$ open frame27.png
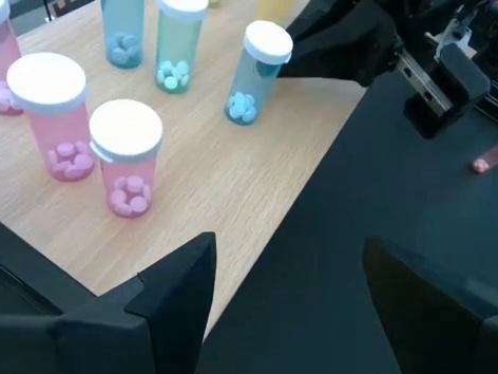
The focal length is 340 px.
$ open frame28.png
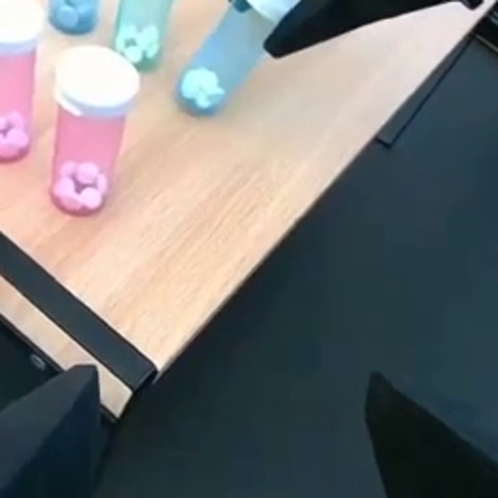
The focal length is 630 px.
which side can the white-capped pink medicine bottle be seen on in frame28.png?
Left
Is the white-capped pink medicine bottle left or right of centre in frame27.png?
Left
